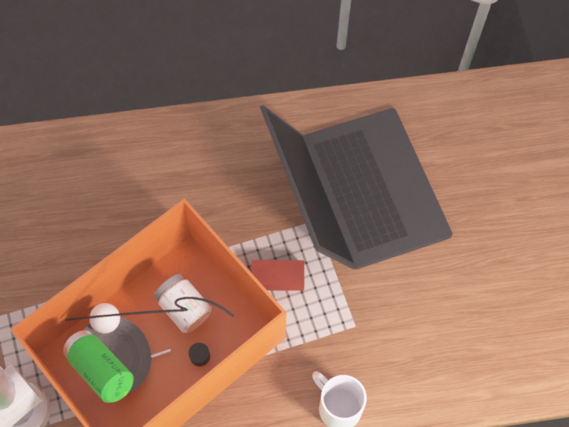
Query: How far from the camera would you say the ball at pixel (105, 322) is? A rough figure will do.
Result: About 172 centimetres.
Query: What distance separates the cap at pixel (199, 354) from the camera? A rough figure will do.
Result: About 179 centimetres.
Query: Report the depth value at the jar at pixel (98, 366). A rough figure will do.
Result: About 162 centimetres.
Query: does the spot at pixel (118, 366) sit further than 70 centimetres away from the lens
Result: Yes.
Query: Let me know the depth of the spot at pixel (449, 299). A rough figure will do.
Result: About 187 centimetres.
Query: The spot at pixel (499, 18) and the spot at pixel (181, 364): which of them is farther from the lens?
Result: The spot at pixel (499, 18).
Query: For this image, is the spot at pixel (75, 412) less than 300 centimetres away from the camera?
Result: Yes.
